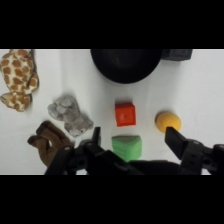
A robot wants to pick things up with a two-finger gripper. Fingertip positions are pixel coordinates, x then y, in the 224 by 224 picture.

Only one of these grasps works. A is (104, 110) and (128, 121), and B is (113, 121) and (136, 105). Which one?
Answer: B

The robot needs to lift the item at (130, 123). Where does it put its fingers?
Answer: [[112, 115], [137, 112]]

